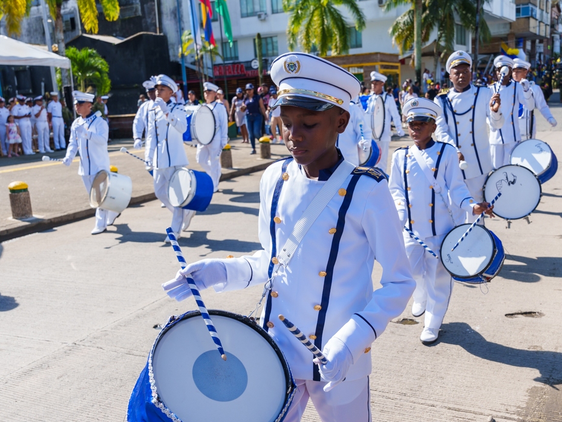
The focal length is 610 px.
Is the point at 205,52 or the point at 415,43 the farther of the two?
the point at 205,52

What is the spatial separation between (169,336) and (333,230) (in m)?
0.73

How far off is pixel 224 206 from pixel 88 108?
3195mm

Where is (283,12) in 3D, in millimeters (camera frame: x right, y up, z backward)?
(237, 16505, -51643)

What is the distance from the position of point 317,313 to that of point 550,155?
21.7 feet

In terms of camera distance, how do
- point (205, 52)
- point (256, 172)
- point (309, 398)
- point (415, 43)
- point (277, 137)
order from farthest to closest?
1. point (205, 52)
2. point (415, 43)
3. point (277, 137)
4. point (256, 172)
5. point (309, 398)

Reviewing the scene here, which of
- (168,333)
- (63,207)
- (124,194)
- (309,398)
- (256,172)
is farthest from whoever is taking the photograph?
(256,172)

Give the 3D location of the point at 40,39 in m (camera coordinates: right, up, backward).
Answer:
(-19.47, 13.89, -51.17)

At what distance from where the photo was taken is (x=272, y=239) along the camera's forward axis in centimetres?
255

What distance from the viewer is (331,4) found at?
38.8 m

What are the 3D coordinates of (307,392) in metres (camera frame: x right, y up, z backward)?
(0.11, -0.75, -2.52)

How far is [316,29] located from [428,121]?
35.4 metres

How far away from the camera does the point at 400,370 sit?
4593 millimetres

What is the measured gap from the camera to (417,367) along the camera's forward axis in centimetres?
463

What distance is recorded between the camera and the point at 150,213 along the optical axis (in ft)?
36.6

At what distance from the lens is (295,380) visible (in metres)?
2.43

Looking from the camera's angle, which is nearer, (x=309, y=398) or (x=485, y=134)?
(x=309, y=398)

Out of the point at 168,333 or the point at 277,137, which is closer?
the point at 168,333

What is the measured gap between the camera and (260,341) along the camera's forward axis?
7.03ft

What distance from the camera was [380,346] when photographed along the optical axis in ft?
16.6

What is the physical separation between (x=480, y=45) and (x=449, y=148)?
55153 millimetres

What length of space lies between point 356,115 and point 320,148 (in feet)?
25.9

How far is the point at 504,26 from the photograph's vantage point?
2324 inches
